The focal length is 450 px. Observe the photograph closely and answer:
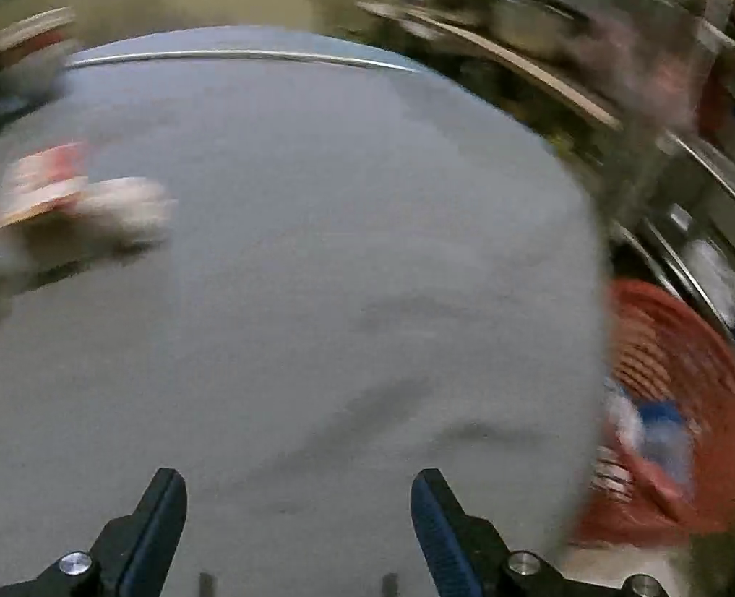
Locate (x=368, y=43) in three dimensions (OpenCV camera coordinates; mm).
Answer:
(40, -969, 1483)

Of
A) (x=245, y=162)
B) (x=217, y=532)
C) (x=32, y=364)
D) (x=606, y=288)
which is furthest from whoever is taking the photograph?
(x=245, y=162)

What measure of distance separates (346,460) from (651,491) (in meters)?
0.236

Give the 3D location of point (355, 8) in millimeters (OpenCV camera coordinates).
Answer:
(3, -1097, 1415)

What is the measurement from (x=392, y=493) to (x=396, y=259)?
0.141 metres

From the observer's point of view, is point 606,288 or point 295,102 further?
point 295,102

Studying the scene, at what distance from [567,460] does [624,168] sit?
0.571 metres

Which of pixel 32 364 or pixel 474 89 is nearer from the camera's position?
pixel 32 364

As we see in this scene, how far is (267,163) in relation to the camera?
0.323m

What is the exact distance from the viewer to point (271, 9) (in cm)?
130.8

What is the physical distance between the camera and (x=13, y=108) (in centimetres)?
38.8

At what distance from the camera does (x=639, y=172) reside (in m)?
0.571

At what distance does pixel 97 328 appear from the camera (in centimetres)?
20.7

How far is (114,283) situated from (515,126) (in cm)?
37.4

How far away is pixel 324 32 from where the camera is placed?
1.454 metres

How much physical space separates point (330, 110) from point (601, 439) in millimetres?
349

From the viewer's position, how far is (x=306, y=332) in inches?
8.84

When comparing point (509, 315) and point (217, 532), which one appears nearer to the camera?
point (217, 532)

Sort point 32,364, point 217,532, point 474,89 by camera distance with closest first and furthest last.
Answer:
point 217,532, point 32,364, point 474,89

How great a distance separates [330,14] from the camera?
1.406 metres

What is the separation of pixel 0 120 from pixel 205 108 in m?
0.263

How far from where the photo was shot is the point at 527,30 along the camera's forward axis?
72.0 centimetres

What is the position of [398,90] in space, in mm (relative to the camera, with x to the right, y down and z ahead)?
(40, -225, 443)
